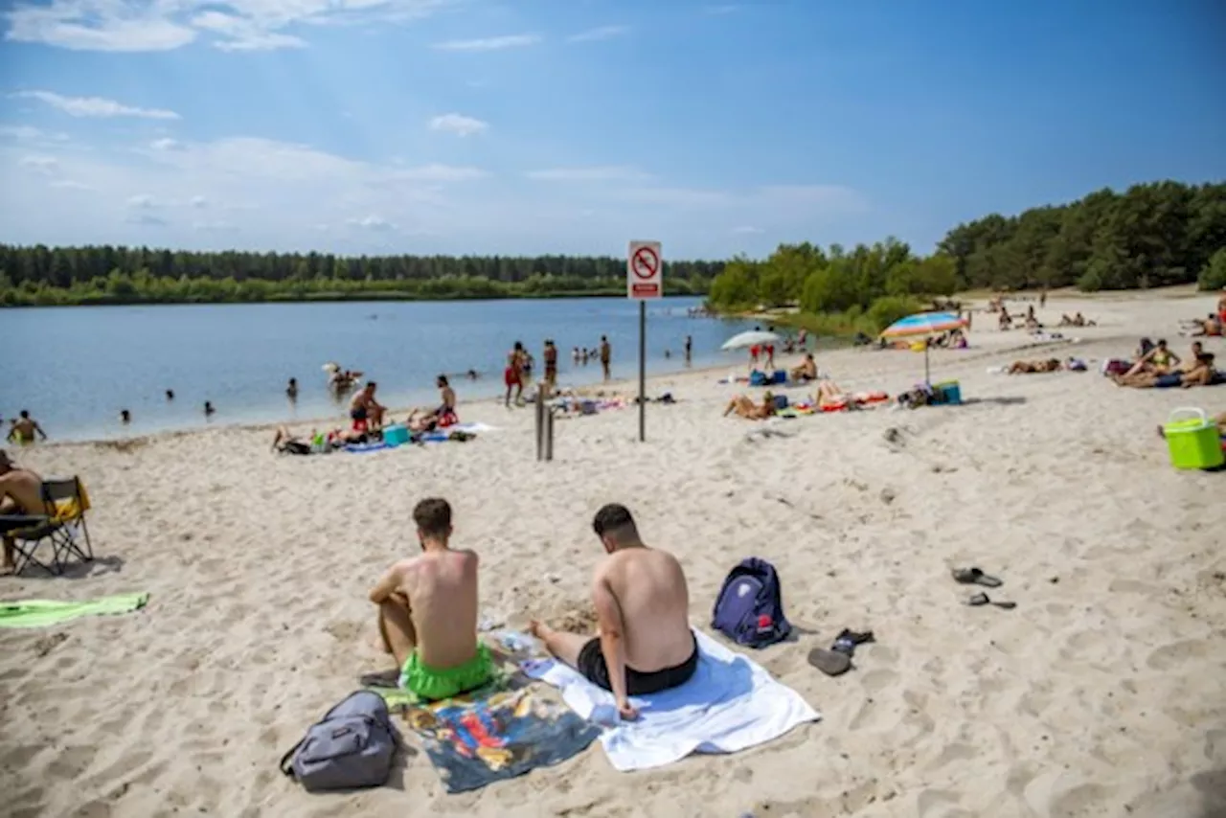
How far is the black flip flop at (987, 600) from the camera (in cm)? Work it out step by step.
Edge pixels: (966, 599), (1017, 605)
Physical size ~ 36.4 cm
Apparent size = sqrt((1017 - 966)**2 + (605 - 599)**2) = 51 px
Focal length ~ 770 px
Depth = focal length * physical size / apparent size = 770 * 36.4 / 51 = 549.6 cm
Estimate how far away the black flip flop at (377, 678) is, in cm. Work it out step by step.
Edge pixels: (359, 679), (398, 678)
Physical size ~ 23.7 cm
Apparent size = sqrt((398 - 359)**2 + (679 - 678)**2) = 39 px
Depth = focal length * physical size / apparent size = 770 * 23.7 / 39 = 467.9 cm
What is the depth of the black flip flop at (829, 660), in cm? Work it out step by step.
Edge pixels: (807, 655), (851, 668)
Physical size ~ 27.7 cm
Apparent size = sqrt((851 - 807)**2 + (668 - 655)**2) = 46 px
Depth = focal length * physical size / apparent size = 770 * 27.7 / 46 = 463.7 cm
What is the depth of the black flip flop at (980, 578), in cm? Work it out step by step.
Edge pixels: (951, 573), (1001, 580)
Physical size ~ 39.0 cm
Apparent size = sqrt((1001 - 951)**2 + (580 - 573)**2) = 50 px
Depth = focal length * physical size / apparent size = 770 * 39.0 / 50 = 600.6 cm
